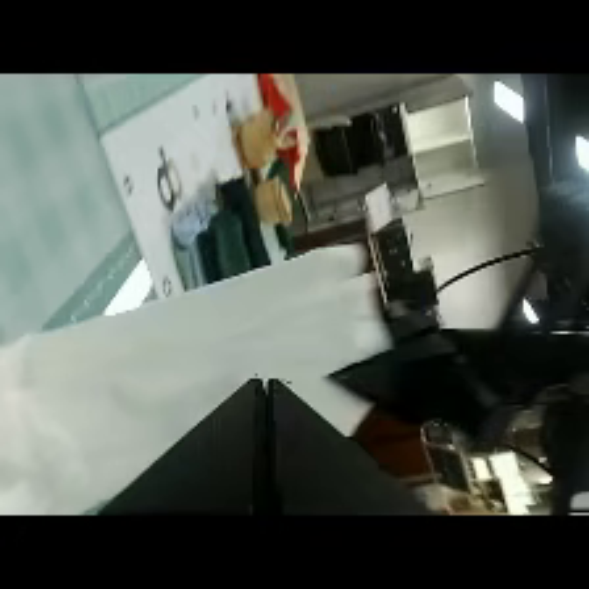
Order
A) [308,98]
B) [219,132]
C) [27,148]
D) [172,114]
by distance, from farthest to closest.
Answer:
[308,98] → [219,132] → [172,114] → [27,148]

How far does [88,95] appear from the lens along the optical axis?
2.282 ft

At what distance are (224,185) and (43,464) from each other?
77.1cm

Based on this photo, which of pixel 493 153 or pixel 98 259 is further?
pixel 493 153

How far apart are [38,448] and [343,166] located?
13.689 feet

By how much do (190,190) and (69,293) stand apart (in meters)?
0.44

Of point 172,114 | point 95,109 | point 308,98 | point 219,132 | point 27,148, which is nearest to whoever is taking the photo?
point 27,148

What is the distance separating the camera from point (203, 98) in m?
1.17

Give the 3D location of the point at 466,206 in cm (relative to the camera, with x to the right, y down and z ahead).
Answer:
(132.6, -68.0, 435.4)

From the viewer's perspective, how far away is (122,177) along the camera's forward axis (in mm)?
754

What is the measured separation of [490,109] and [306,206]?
139.0 centimetres

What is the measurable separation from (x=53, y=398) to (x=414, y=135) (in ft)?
13.66

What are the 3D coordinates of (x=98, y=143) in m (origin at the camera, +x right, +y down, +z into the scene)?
(-0.196, -0.180, 0.704)

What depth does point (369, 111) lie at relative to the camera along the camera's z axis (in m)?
4.15

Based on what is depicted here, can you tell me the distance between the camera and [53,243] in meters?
0.59

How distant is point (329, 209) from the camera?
15.008 ft

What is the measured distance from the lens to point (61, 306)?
58.3 cm

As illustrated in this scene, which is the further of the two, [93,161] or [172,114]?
[172,114]

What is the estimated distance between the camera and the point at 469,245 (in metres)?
4.36

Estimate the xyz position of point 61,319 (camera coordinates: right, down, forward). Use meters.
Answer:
(-0.195, 0.013, 0.579)

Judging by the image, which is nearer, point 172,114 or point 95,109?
point 95,109

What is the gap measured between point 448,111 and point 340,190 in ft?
2.92

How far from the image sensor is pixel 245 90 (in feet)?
5.23
